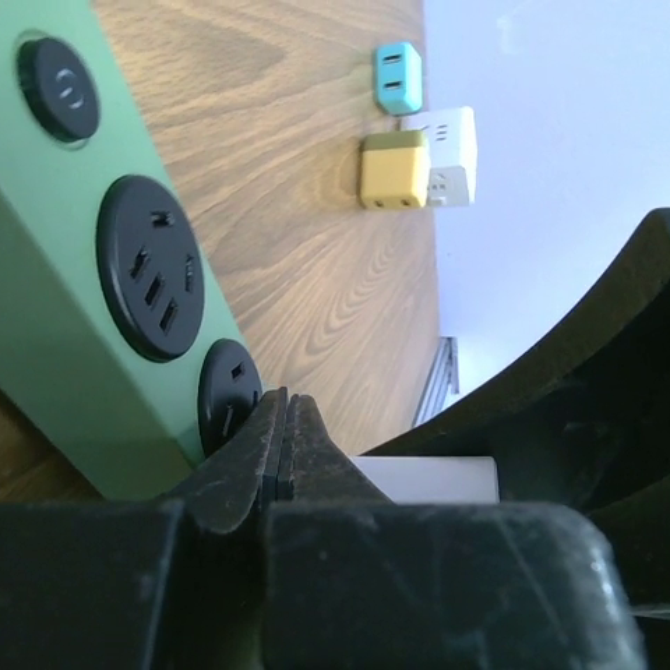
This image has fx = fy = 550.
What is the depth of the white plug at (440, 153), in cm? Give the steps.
Actual size ≈ 7.8 cm
Opposite edges: (436, 111), (446, 205)
Size in pixels = sqrt((446 - 436)^2 + (205 - 111)^2) = 95 px
Distance from the camera = focal length * actual size / size in pixels = 550 * 7.8 / 95 = 45.2 cm
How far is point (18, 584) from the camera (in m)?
0.03
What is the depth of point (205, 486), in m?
0.08
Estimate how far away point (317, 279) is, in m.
0.29
